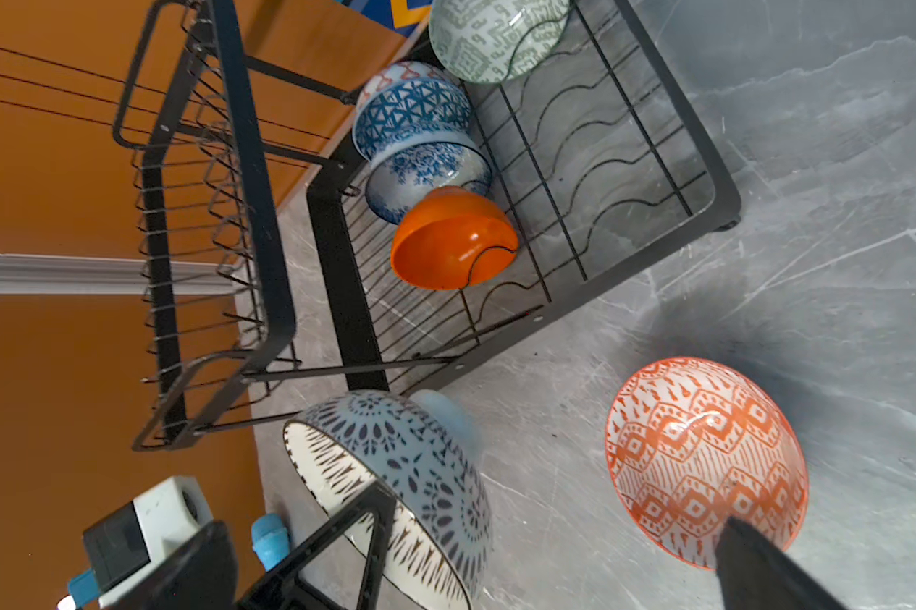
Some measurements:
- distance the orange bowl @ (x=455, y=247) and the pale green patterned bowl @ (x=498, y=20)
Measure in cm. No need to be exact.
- 19cm
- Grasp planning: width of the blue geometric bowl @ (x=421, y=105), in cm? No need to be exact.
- 5cm
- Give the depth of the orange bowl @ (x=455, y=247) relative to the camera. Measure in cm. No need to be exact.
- 44cm
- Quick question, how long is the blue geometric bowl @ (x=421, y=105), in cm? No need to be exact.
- 11cm
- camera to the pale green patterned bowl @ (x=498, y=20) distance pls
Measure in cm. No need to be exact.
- 43cm
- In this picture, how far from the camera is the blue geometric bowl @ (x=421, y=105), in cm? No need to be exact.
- 43cm
